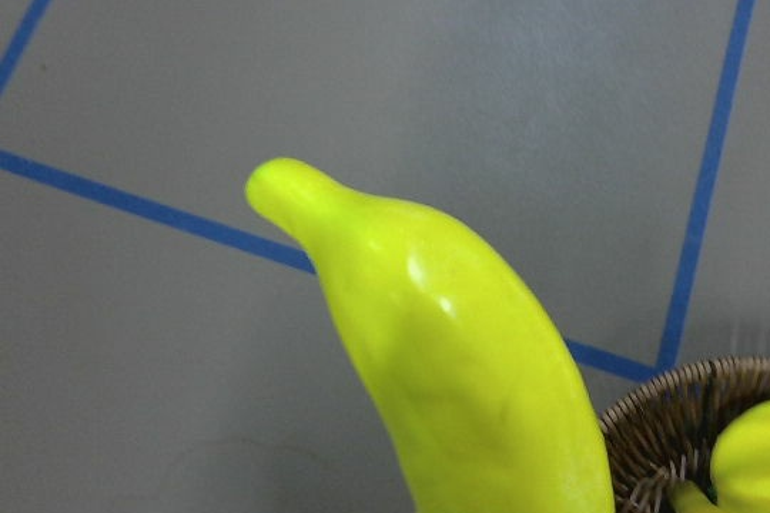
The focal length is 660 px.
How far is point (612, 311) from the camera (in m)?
0.365
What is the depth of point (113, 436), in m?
0.351
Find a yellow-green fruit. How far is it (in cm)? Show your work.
Location: (471, 375)
Edges: (367, 389), (538, 303)
Size in pixels = √((538 − 367)² + (389 − 303)²) = 191 px
Real size ≈ 3.5 cm
Depth = focal length × real size / size in pixels = 660 × 3.5 / 191 = 12.1 cm
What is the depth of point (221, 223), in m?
0.374
